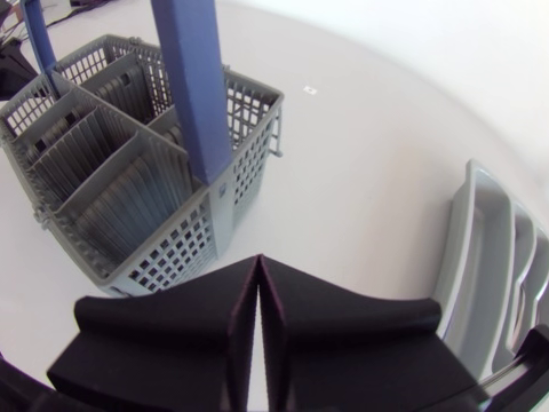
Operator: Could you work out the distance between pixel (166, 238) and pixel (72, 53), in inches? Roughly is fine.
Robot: 9 in.
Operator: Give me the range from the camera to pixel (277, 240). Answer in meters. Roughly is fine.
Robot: 0.23 m.
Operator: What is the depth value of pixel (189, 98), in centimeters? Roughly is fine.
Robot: 7 cm.
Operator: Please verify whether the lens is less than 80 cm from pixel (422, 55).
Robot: Yes.
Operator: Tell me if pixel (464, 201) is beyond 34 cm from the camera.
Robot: No.
